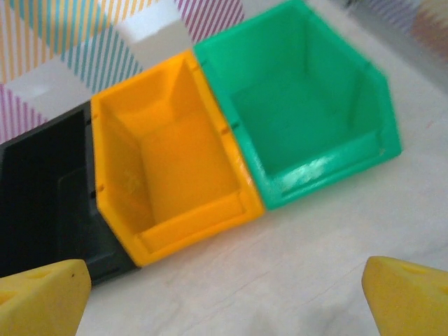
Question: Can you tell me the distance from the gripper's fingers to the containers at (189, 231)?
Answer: about 14.4 centimetres

